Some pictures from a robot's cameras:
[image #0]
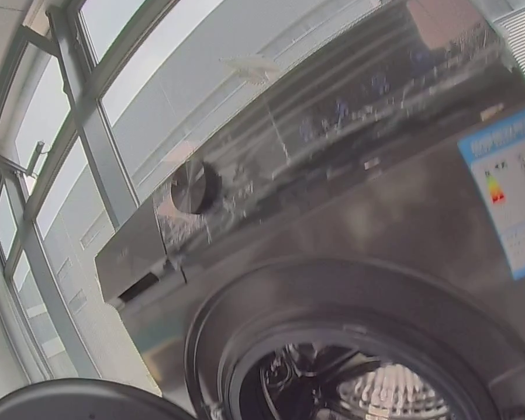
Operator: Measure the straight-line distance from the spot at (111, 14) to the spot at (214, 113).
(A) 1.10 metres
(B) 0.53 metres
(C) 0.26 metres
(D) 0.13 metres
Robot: A
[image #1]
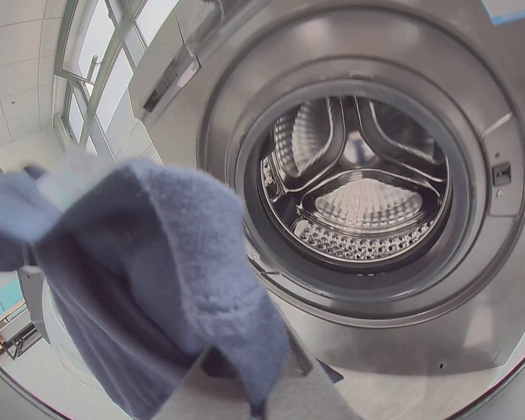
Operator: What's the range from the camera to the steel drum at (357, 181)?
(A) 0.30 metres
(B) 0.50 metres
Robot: B
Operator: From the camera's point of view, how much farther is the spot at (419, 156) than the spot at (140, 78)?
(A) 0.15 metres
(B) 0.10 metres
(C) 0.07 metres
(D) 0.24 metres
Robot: B
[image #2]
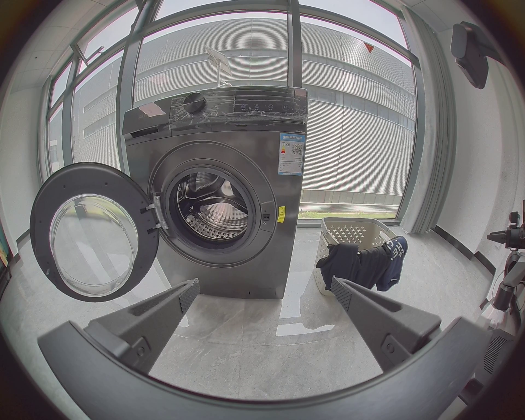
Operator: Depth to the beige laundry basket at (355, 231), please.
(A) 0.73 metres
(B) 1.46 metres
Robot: A
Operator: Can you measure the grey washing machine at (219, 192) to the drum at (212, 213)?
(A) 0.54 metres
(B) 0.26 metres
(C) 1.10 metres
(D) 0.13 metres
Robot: D
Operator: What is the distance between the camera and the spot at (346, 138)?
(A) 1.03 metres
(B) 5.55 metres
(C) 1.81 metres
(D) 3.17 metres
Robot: A
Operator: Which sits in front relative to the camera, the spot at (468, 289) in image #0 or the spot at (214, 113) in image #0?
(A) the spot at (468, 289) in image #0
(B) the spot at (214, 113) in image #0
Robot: A
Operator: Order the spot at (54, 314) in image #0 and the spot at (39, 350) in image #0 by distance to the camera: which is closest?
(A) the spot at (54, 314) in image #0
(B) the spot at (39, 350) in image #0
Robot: A
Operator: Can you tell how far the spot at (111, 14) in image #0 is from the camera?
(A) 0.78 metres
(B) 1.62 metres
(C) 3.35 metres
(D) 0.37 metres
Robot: B
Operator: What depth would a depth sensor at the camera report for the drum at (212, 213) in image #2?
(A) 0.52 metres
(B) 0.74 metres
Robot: B
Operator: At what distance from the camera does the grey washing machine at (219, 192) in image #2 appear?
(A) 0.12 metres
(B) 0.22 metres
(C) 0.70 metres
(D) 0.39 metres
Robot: C
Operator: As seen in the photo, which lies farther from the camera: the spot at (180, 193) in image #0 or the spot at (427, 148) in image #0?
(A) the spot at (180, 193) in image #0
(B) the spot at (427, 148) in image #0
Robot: A
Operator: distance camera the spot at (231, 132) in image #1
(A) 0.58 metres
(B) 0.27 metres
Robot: B
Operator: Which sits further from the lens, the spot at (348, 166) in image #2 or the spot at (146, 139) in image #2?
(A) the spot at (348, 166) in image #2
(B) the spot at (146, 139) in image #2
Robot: A
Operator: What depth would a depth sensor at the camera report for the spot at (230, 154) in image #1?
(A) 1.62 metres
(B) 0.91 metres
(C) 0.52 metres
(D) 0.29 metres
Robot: D
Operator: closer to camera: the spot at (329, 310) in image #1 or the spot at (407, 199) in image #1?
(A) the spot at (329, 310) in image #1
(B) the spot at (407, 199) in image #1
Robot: A
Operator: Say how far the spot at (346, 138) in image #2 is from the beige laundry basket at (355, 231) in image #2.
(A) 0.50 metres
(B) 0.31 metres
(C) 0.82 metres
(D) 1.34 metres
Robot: C
